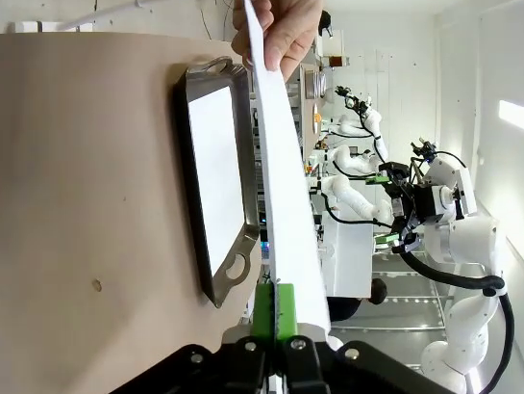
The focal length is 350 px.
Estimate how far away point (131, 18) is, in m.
1.548
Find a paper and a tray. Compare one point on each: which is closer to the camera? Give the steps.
Paper: pixel (212, 115), depth: about 58.2 cm
Tray: pixel (203, 80), depth: about 52.0 cm
Compare the depths: 52.0 < 58.2
Closer to the camera: tray
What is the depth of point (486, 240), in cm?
55.1
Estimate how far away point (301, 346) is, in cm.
10.3
